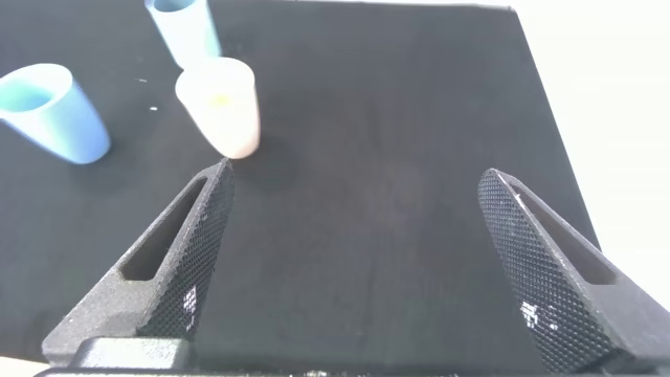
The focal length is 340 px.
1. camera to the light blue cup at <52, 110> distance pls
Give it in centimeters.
35 cm
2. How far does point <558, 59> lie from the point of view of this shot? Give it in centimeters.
53 cm
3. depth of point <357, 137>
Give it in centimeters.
45 cm
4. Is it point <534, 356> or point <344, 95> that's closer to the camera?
Point <534, 356>
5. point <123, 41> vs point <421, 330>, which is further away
Point <123, 41>
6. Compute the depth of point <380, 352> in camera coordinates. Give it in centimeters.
32 cm
